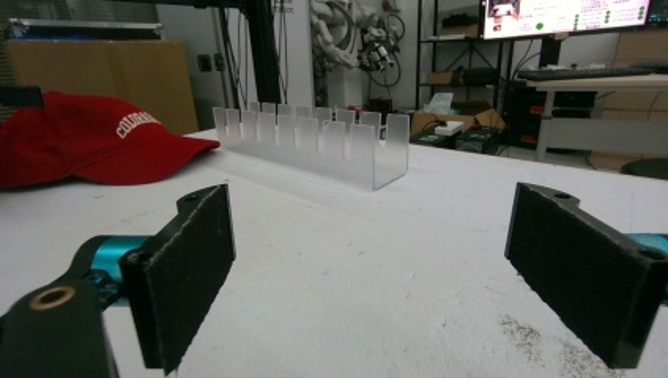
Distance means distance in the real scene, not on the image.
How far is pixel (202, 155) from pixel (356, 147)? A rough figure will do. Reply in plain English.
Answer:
It's about 0.28 meters.
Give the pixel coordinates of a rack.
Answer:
(315, 142)
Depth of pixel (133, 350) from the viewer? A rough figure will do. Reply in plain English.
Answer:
Looks like 0.17 meters.
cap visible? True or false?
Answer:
True
